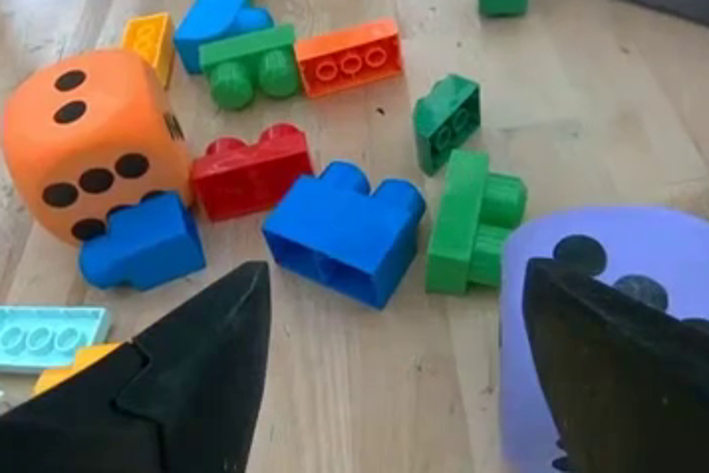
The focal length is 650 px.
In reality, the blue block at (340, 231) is seven centimetres wide.
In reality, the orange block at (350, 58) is four centimetres wide.
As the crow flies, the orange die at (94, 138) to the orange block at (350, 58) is seventeen centimetres.
